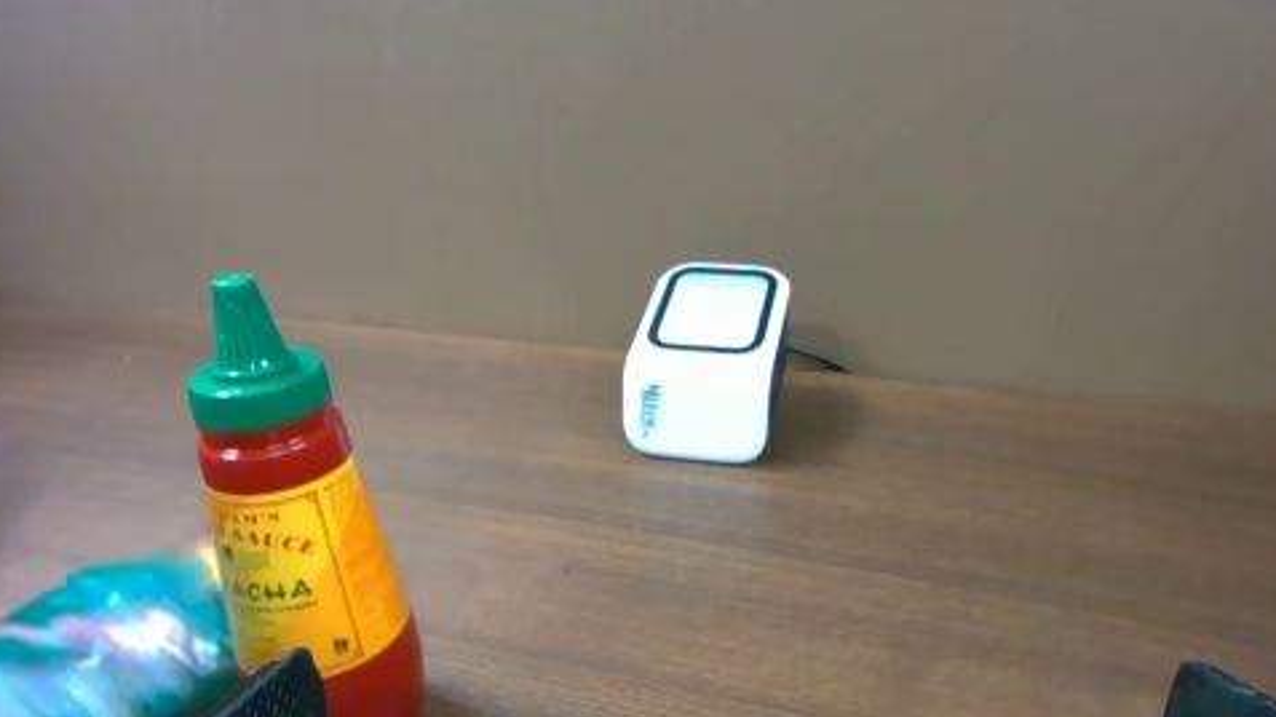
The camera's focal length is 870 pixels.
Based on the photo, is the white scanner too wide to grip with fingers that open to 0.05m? Yes
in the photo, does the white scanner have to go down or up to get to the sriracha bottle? down
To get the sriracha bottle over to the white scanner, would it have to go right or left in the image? right
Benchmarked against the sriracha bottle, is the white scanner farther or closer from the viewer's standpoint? farther
